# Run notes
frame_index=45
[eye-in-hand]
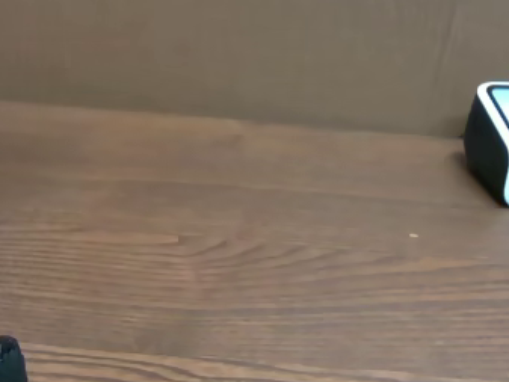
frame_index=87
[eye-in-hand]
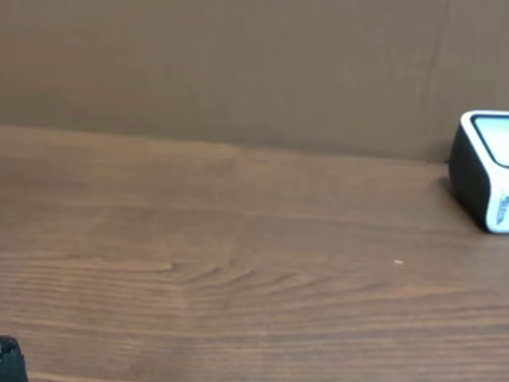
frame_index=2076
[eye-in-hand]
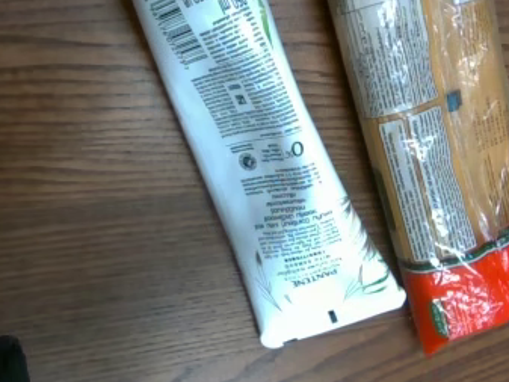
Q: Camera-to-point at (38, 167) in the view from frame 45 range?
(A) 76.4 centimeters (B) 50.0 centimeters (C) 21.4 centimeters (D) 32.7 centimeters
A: B
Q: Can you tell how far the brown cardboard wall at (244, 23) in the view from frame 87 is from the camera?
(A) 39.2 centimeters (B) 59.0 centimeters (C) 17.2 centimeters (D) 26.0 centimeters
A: B
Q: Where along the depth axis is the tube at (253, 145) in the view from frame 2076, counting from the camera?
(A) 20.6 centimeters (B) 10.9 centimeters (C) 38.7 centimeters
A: A
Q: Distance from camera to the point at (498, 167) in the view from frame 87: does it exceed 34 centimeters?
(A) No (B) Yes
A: B
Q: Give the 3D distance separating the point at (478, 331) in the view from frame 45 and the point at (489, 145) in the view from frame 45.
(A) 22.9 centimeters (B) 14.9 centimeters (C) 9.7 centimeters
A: A
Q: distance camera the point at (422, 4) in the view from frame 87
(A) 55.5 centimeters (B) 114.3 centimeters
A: A
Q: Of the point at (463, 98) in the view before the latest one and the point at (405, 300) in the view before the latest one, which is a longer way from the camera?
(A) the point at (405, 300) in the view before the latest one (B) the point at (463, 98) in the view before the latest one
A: B
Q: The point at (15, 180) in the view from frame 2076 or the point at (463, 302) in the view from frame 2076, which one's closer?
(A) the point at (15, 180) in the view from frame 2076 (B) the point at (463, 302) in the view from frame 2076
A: A
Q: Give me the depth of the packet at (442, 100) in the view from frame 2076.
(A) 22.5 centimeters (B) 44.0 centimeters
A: A
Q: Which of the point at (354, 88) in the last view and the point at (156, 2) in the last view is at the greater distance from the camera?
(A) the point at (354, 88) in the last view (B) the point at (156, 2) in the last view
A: A
